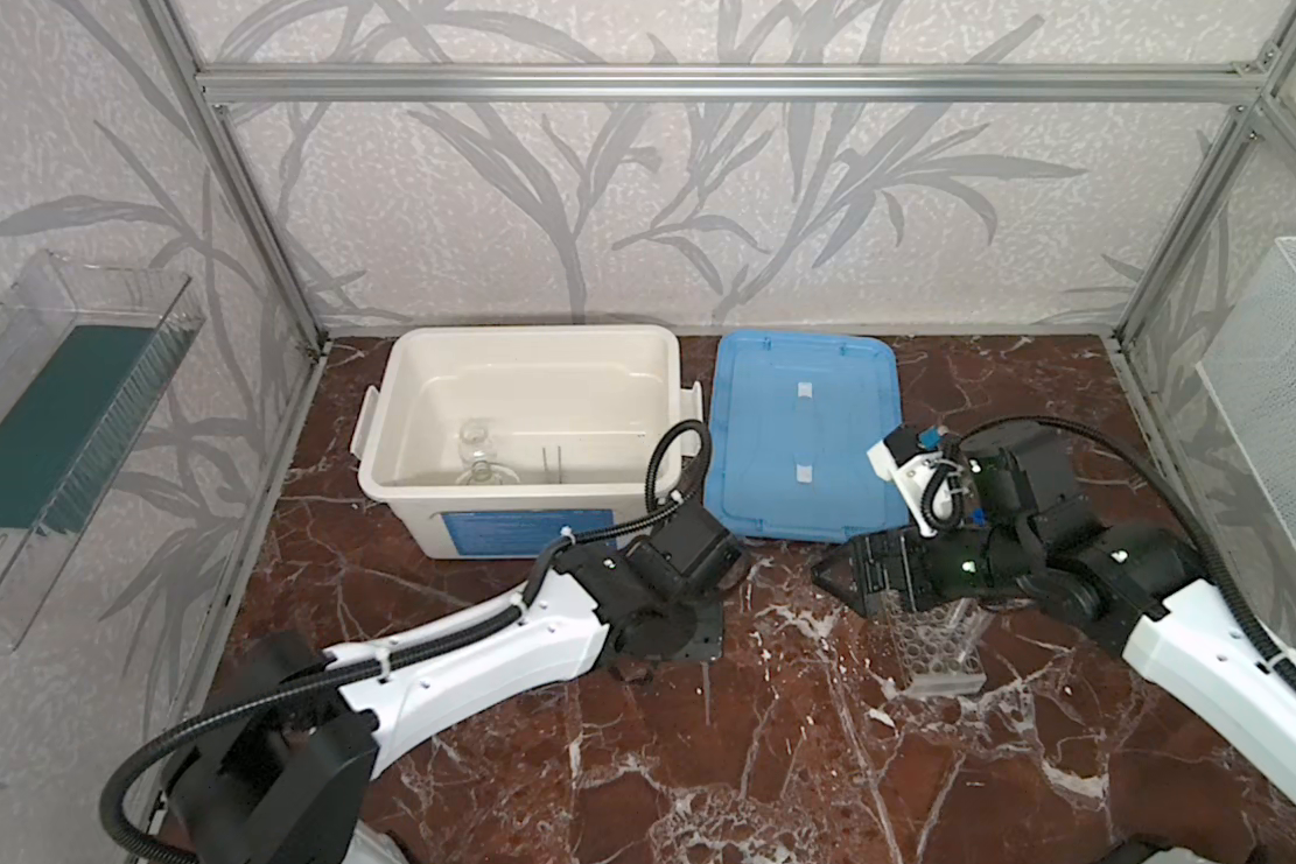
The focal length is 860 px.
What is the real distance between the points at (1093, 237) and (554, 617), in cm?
96.0
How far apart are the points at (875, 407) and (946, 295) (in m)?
0.228
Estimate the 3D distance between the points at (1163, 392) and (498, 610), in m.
1.058
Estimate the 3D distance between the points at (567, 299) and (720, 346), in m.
0.235
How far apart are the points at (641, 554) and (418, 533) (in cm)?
38.4
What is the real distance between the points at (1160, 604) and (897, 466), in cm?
23.2
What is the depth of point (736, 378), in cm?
118.5
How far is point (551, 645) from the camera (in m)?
0.550
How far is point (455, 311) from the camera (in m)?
1.259
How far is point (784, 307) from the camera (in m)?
1.262
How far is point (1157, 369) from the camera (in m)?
1.235
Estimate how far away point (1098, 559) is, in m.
0.544
